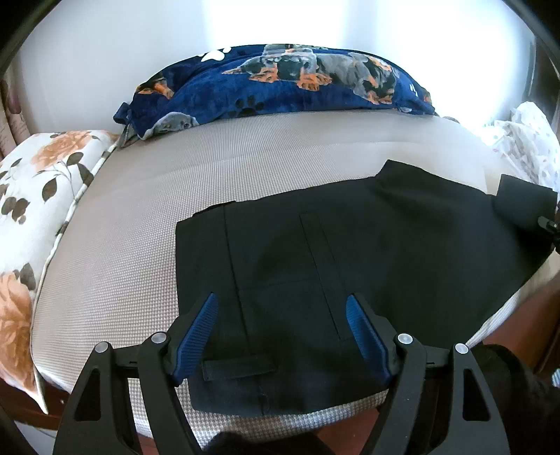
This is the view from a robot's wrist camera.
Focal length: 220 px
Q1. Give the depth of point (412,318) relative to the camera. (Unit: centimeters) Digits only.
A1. 13.8

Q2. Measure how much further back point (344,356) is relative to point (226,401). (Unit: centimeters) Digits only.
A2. 2.4

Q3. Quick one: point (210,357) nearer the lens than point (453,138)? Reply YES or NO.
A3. YES

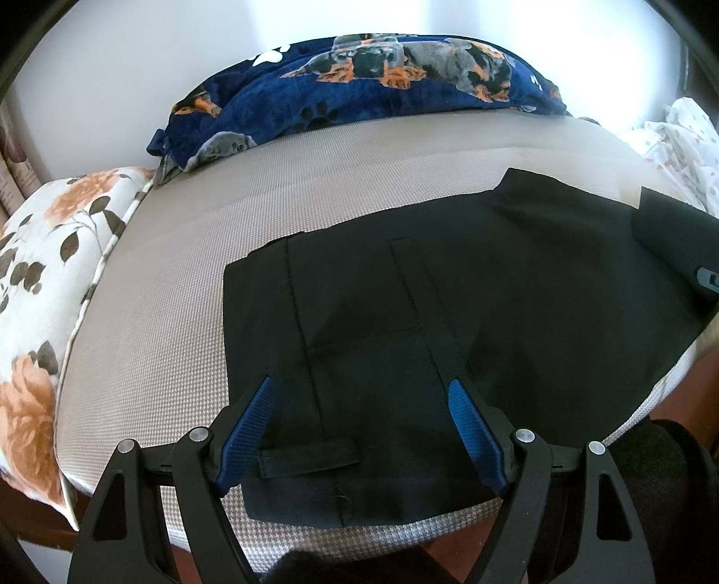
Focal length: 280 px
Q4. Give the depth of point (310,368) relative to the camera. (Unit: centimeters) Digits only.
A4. 13.3

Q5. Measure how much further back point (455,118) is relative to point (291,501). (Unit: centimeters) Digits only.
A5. 27.7

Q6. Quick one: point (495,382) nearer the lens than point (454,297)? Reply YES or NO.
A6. YES

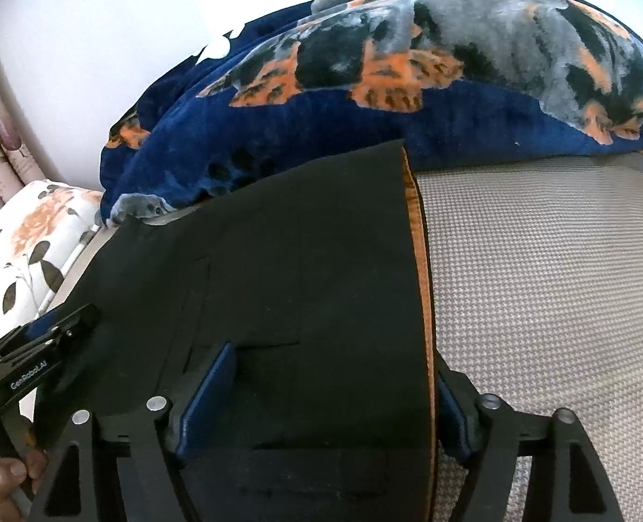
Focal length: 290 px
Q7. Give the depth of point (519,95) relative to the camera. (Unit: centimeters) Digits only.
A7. 13.4

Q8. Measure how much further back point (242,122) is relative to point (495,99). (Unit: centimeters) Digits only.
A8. 6.4

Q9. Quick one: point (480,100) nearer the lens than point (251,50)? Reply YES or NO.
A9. YES

